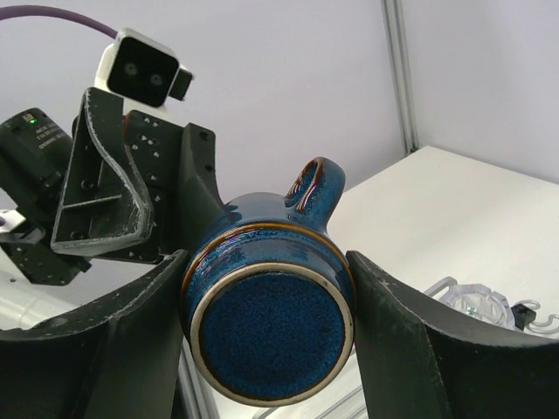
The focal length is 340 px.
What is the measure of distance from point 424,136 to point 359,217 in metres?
0.330

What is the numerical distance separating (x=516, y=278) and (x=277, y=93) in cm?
55.3

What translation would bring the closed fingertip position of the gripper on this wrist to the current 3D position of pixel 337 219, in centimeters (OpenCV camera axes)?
(13.1, -0.4, 60.2)

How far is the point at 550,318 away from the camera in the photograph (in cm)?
43.1

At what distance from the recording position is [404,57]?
2.624ft

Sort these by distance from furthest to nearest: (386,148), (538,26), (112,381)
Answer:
(386,148) > (538,26) > (112,381)

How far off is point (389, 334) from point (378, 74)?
0.843 meters

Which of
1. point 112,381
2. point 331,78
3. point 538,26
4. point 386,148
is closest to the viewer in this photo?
point 112,381

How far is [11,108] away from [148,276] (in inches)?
24.91

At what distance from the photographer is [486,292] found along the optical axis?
13.58 inches

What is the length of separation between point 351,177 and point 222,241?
2.710 ft

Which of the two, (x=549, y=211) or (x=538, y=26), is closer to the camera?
(x=538, y=26)

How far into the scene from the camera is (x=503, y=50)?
23.62 inches

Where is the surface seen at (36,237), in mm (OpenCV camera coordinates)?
(-204, 21, 285)

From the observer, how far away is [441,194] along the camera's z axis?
27.92 inches

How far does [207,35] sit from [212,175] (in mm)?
522

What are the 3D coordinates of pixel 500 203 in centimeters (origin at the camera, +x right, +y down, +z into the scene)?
(41.1, -1.6, 63.1)

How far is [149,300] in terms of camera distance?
0.093 metres

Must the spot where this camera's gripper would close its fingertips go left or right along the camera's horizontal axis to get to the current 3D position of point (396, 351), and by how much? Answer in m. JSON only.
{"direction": "right", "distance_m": 0.032}

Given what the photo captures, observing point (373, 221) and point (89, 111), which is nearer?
point (89, 111)

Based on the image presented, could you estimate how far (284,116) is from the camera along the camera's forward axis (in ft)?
2.503

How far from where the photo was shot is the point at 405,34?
77.2 centimetres

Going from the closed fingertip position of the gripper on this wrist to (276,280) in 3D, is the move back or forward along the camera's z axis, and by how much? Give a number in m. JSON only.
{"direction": "back", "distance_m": 0.051}

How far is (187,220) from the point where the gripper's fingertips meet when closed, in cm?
8.1

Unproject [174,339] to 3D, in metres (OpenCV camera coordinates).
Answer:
(-0.035, 0.042, 0.114)

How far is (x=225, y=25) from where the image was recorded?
0.645 meters

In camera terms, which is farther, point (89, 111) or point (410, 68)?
point (410, 68)
